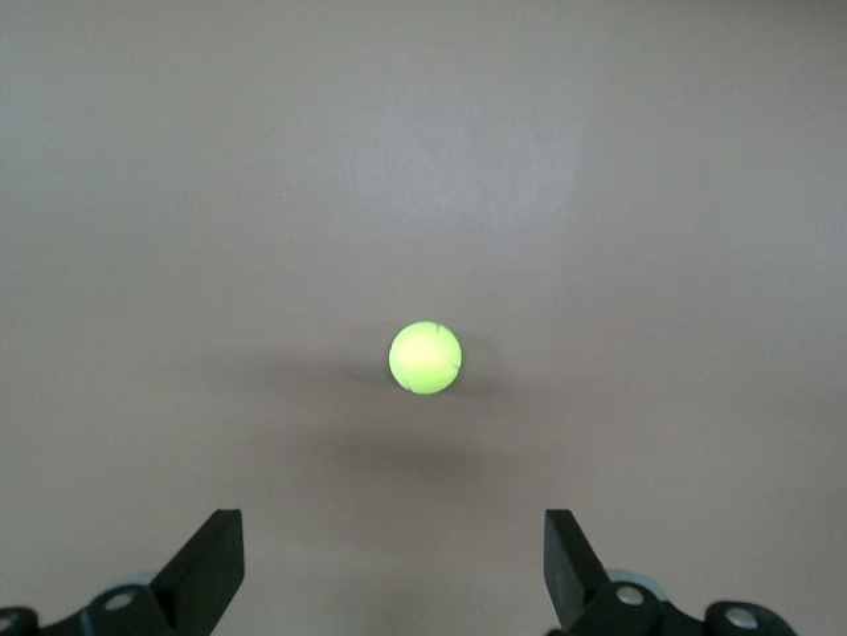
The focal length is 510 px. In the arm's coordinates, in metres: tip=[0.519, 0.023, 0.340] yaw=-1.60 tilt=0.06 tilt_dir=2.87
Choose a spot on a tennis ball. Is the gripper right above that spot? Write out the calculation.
Tennis ball: at (425, 357)
Going straight down, the gripper lands at: (421, 342)
Gap right in the image: about 0.003 m
Gap up in the image: about -0.014 m
Image right, in the arm's axes = (cos(yaw), sin(yaw)) = (cos(-1.60), sin(-1.60)) = (-0.029, -1.000)
Image up, in the arm's axes = (-sin(yaw), cos(yaw)) = (1.000, -0.029)
Move = gap right * image right + gap up * image up = 0.003 * (-0.029, -1.000) + (-0.014) * (1.000, -0.029) = (-0.014, -0.003) m
Target = tip + move = (0.519, 0.023) + (-0.014, -0.003) = (0.505, 0.020) m
Distance to move = sqrt((-0.014)^2 + (-0.003)^2) = 0.014 m
Lined up (within 0.02 m)? 0.014 < 0.02, so yes
